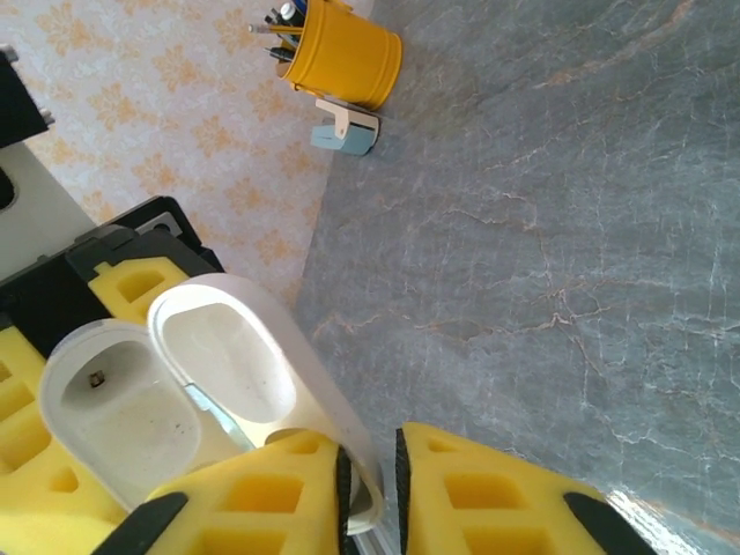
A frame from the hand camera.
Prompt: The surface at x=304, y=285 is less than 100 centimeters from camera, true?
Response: yep

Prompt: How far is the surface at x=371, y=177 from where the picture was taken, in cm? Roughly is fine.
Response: 53 centimeters

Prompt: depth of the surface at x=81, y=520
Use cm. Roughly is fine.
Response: 8 centimeters

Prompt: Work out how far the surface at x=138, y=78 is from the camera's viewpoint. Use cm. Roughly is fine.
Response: 58 centimeters

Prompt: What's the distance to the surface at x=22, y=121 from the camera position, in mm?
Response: 124 millimeters

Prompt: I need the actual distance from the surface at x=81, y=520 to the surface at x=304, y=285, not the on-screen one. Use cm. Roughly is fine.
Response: 59 centimeters

